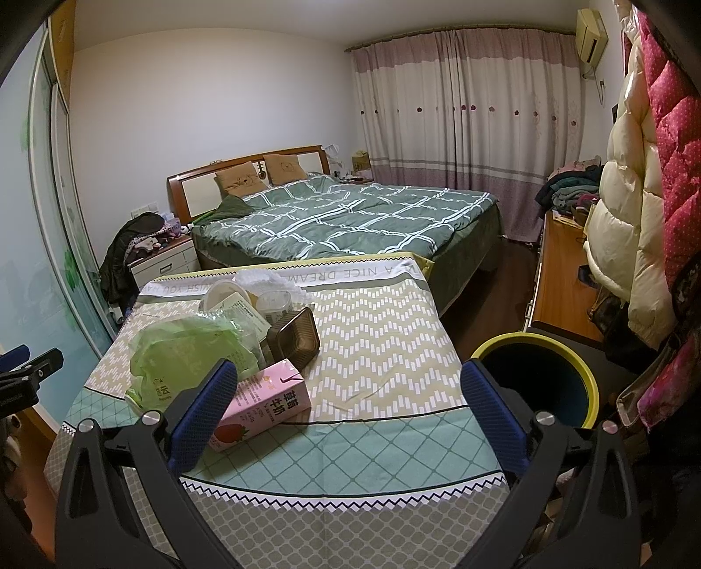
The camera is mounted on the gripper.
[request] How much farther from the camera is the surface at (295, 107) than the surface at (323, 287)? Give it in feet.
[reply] The surface at (295, 107) sits 6.9 ft further back.
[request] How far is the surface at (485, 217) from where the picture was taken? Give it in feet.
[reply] That's 5.4 ft.
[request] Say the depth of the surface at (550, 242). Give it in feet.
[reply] 3.5 ft or so.
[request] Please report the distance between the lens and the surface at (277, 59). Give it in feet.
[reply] 7.2 ft from the camera.
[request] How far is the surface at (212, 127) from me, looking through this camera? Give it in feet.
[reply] Depth: 6.7 ft.
